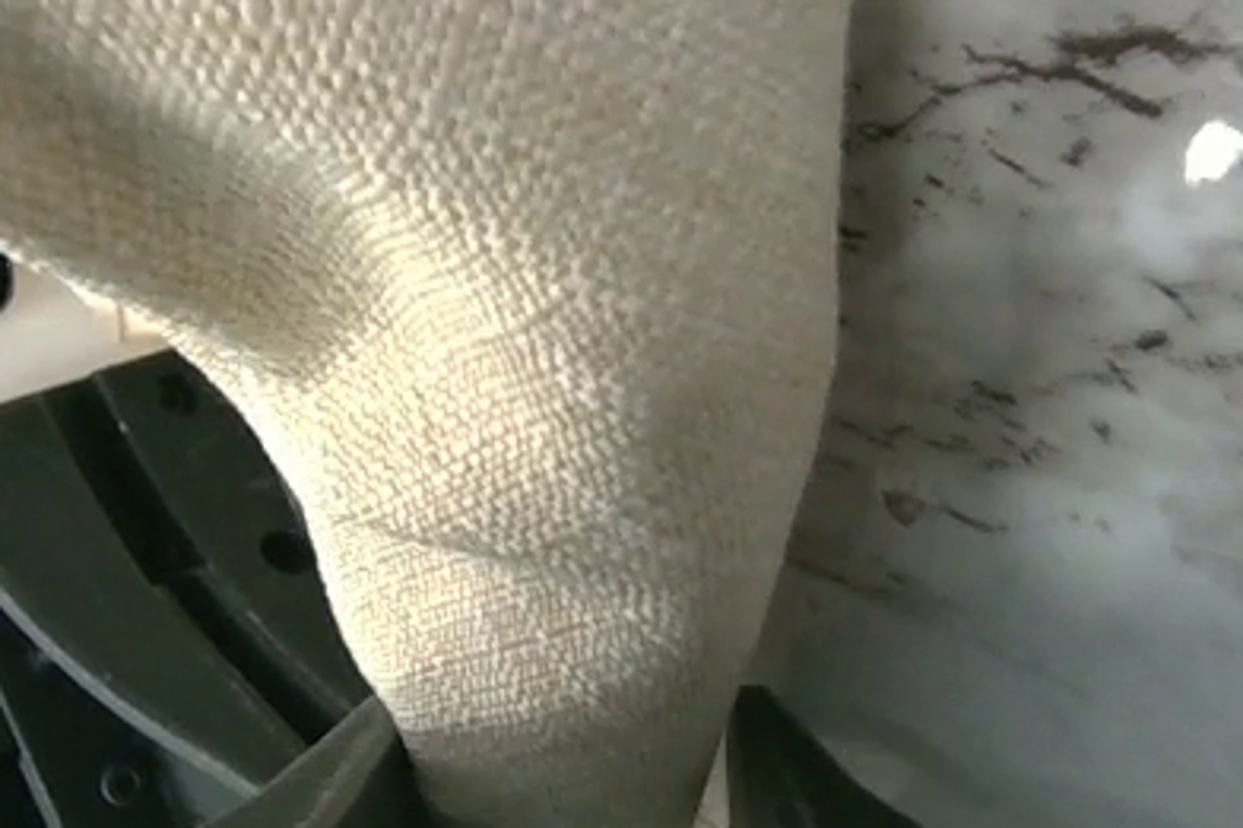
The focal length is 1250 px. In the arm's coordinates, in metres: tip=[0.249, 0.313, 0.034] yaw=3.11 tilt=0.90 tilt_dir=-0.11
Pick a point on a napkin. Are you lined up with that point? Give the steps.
Napkin: at (461, 198)
Where the gripper would land, going straight down: (693, 641)
Error right in the image ≈ 0.012 m (measured in the arm's xy plane; from this camera angle, the point appears left of the landing spot)
Error up in the image ≈ 0.080 m
Image right, in the arm's axes = (cos(yaw), sin(yaw)) = (cos(3.11), sin(3.11)) = (-1.000, 0.032)
Image up, in the arm's axes = (-sin(yaw), cos(yaw)) = (-0.032, -1.000)
Move = error right × image right + error up × image up = 0.012 × (-1.000, 0.032) + 0.080 × (-0.032, -1.000) = (-0.015, -0.080) m
Target = tip + move = (0.249, 0.313) + (-0.015, -0.080) = (0.234, 0.233) m
Length of the move = √((-0.015)² + (-0.080)²) = 0.081 m
Lined up (within 0.02 m)? 0.081 ≥ 0.02, so no
